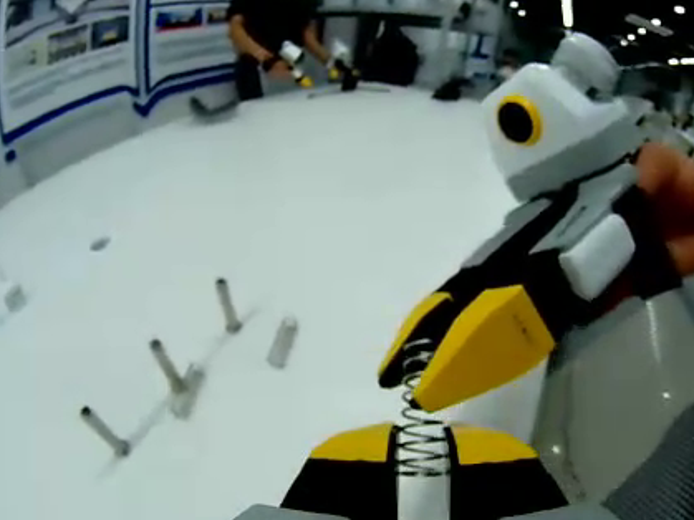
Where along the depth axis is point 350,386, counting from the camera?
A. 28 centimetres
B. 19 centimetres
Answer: A
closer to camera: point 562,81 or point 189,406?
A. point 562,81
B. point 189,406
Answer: A
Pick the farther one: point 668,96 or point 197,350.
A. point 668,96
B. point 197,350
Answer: A
